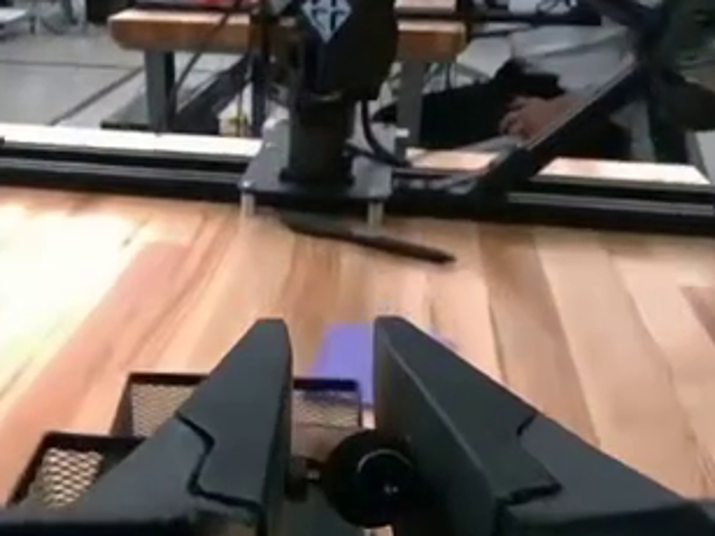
closer one? point (103, 59) / point (378, 8)
=> point (378, 8)
